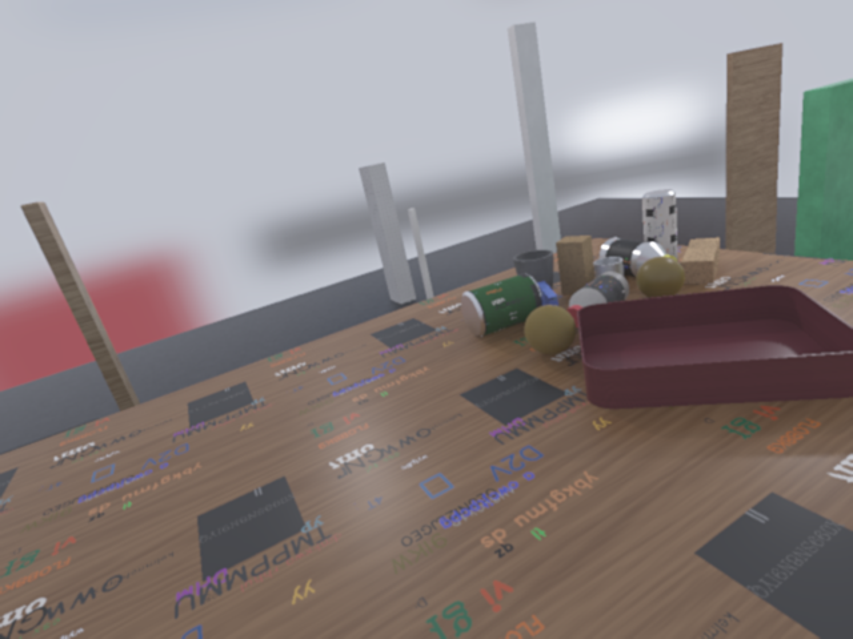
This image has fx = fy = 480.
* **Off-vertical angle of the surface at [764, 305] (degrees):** 0
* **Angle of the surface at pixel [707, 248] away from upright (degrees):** 90
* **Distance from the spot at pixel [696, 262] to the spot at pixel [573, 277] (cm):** 18.6
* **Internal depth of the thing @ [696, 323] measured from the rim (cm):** 4.5
